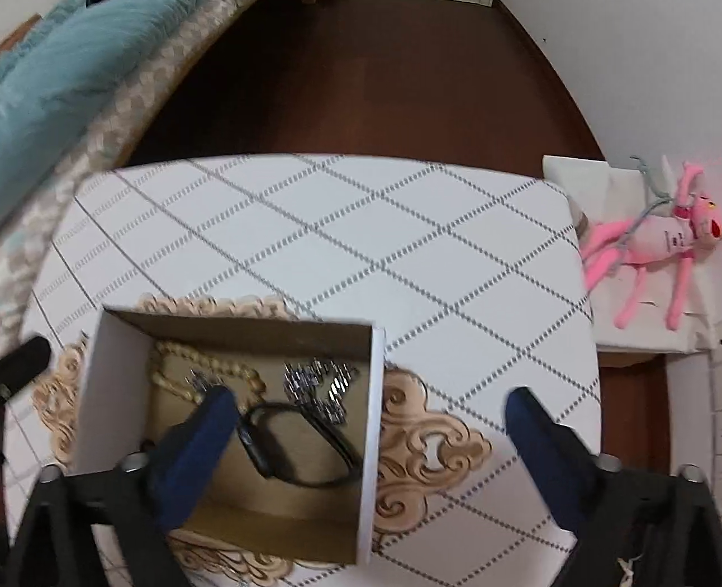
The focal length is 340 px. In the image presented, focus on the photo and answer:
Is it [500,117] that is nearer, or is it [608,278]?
[608,278]

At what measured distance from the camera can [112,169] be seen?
15.58 inches

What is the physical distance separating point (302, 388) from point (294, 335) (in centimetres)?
5.1

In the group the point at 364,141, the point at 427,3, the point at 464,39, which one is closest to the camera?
the point at 364,141

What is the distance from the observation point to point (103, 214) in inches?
11.41

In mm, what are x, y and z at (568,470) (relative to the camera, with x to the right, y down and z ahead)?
(49, 43, 63)

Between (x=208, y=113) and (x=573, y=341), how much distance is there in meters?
1.237

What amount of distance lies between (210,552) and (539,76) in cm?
164.6

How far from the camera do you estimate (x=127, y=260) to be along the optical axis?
0.870 ft

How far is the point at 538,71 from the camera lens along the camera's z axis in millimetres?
1094

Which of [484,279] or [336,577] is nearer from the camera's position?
[336,577]

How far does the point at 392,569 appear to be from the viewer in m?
0.170

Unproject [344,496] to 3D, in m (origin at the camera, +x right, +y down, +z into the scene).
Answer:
(-0.011, 0.127, 0.190)

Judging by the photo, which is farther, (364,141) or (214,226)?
(364,141)

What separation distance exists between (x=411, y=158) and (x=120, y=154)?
27.94 inches

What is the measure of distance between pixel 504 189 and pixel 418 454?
0.231m

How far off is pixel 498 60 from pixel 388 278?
55.17 inches

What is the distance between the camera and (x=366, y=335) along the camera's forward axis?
6.93 inches

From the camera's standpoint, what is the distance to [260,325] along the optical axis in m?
0.173

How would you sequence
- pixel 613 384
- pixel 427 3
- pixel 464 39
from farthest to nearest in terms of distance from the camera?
pixel 427 3
pixel 464 39
pixel 613 384

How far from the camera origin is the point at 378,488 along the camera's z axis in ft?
0.634

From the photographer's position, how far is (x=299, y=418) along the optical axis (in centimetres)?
21.0

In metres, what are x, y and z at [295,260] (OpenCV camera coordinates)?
(-0.050, -0.025, 0.258)
